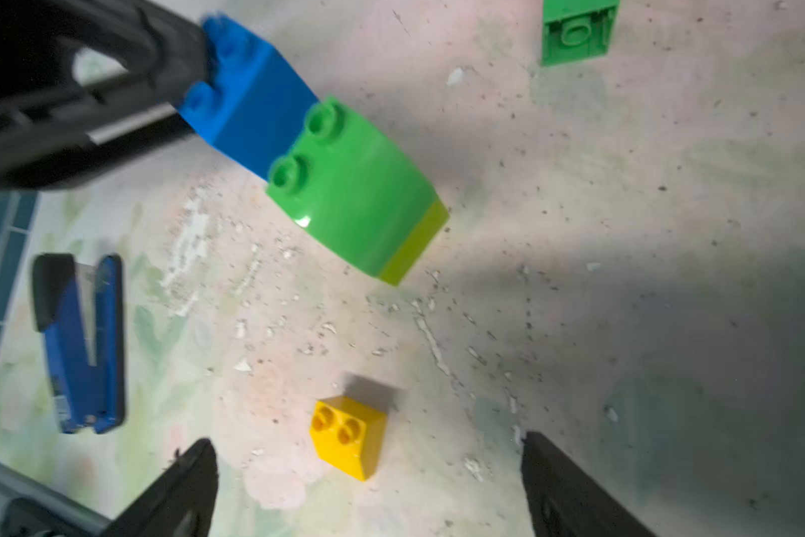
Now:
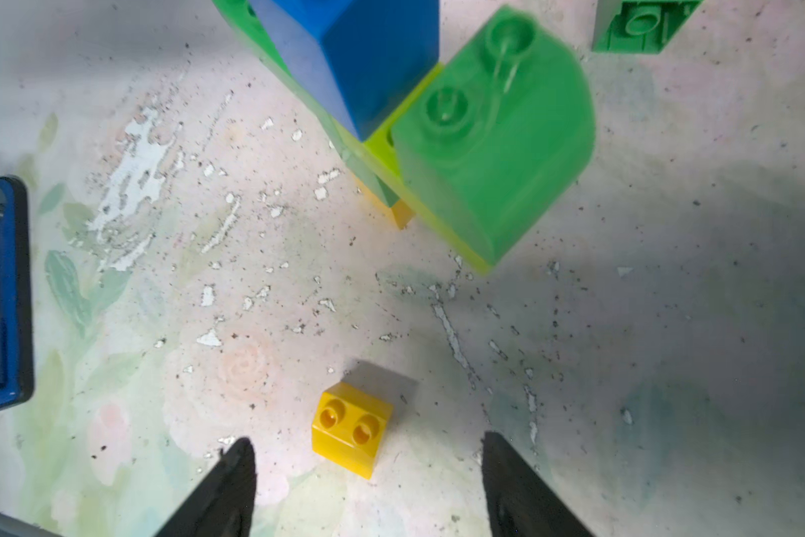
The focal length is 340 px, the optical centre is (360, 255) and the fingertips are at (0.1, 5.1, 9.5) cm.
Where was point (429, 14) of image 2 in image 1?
[303, 101]
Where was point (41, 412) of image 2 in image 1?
[131, 434]
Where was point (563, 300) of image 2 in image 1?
[535, 302]
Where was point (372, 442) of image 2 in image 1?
[355, 444]
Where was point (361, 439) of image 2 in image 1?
[343, 440]
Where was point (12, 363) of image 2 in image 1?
[112, 395]
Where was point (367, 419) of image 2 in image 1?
[350, 422]
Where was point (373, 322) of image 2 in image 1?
[367, 339]
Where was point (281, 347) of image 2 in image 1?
[295, 368]
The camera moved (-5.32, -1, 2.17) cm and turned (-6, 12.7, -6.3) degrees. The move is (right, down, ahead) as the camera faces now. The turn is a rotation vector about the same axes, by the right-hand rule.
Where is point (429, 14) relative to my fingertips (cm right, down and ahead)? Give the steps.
Same point in image 1: (303, 101)
Lens distortion: small
Corrected for the turn = (303, 101) rotated by (6, -12.7, 6.3) degrees = (237, 34)
Shift in x = 237 - 429 = -192 px
Pixels from centre = 237 - 360 = -123 px
Depth = (focal length * move right - pixels from centre * move ahead) / shift = (340 * (-5.32) - (-123) * 2.17) / (-192) = (-1808.8 - (-266.91)) / (-192) = -1541.89 / (-192) = 8.0 cm
Right of the camera ≈ 1.6 cm
Down from the camera ≈ -5.3 cm
Offset = (right, down, depth) - fingertips = (1.6, -5.3, 8.0) - (0.1, 5.1, 9.5) = (1.5, -10.4, -1.5) cm
Between the fingers? no
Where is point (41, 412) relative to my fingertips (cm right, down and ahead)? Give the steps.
Same point in image 1: (131, 434)
Lens distortion: small
Corrected for the turn = (131, 434) rotated by (6, -12.7, 6.3) degrees = (-5, 388)
Shift in x = -5 - 41 = -46 px
Pixels from centre = -5 - 360 = -365 px
Depth = (focal length * move right - pixels from centre * move ahead) / shift = (340 * (-5.32) - (-365) * 2.17) / (-46) = (-1808.8 - (-792.05)) / (-46) = -1016.75 / (-46) = 22.1 cm
Right of the camera ≈ -20.9 cm
Down from the camera ≈ 9.6 cm
Offset = (right, down, depth) - fingertips = (-20.9, 9.6, 22.1) - (0.1, 5.1, 9.5) = (-21.0, 4.5, 12.6) cm
Between the fingers? no
